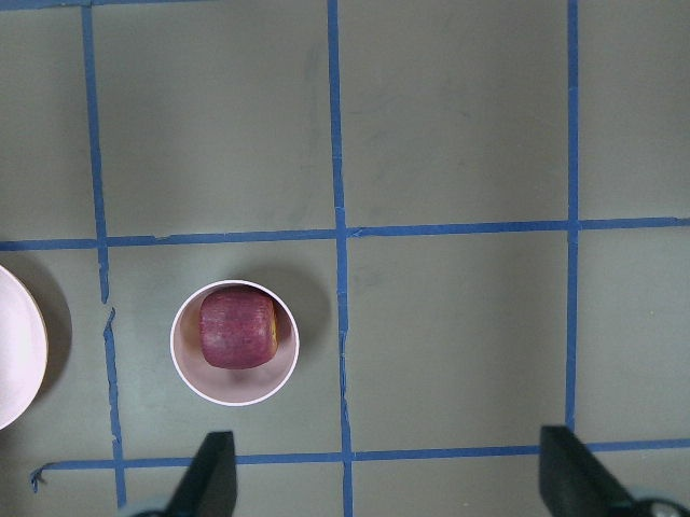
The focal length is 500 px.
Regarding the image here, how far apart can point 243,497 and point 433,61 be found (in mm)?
495

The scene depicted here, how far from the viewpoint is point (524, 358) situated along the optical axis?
52.3 cm

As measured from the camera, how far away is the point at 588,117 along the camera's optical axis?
500 mm

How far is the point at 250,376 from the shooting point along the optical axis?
50.0 cm

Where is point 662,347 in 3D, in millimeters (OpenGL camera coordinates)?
(331, -92, -523)

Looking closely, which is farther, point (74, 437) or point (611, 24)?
point (74, 437)

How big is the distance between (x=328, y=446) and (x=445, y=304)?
0.196 m

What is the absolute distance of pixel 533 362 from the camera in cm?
52.3

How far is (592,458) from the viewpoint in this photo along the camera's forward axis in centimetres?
12.5

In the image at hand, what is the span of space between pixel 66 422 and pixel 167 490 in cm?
12.9

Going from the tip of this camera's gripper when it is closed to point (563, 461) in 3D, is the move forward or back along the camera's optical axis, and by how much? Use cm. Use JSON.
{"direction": "back", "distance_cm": 3.1}

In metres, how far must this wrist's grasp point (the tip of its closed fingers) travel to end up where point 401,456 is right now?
0.405

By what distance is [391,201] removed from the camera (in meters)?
0.507

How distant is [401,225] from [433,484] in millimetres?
279

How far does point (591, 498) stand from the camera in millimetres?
115

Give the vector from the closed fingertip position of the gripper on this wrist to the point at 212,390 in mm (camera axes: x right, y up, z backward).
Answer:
(-141, -68, -321)

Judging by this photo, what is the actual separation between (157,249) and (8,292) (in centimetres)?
15.6

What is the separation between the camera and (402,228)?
510 millimetres

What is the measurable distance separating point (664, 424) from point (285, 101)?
1.713 feet

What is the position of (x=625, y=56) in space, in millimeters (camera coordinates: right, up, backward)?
(277, 202, -494)

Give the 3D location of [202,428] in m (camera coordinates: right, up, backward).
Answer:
(-0.153, -0.179, -0.532)

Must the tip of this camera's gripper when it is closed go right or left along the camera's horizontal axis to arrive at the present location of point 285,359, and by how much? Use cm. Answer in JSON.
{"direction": "left", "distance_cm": 7.3}

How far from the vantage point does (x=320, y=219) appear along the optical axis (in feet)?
1.671

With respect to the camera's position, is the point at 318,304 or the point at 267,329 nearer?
the point at 267,329
